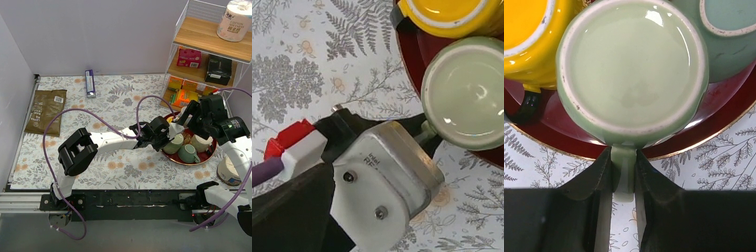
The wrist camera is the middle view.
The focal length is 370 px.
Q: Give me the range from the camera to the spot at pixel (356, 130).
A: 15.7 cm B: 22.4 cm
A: A
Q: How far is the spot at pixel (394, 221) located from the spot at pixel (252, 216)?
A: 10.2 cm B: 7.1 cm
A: B
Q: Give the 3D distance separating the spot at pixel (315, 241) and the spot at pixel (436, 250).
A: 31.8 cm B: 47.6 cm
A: A
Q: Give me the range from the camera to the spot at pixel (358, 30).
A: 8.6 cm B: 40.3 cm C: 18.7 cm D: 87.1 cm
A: B
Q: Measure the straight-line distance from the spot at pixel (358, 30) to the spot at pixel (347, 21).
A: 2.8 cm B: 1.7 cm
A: B
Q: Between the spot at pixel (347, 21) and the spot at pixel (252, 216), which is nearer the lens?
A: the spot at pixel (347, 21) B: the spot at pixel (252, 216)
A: B
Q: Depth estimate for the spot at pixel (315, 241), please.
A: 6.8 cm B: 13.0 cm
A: B
